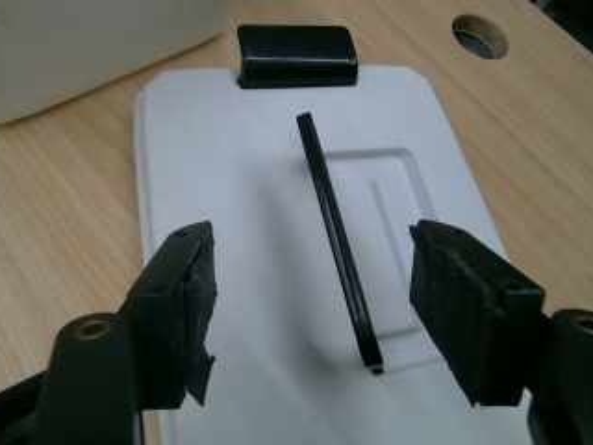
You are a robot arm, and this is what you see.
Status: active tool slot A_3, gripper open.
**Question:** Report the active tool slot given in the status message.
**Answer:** The active tool slot is A_3.

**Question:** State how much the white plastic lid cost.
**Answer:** Can't tell from the photo.

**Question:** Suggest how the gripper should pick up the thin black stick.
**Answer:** Pinch it gently across its middle.

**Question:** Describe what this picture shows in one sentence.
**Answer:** A thin black stick lies on a white plastic lid with a black clip, on a wood-grain surface, between two black gripper fingers.

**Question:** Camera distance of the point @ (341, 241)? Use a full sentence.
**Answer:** The z-distance from the camera to the point @ (341, 241) is 18.3 centimetres.

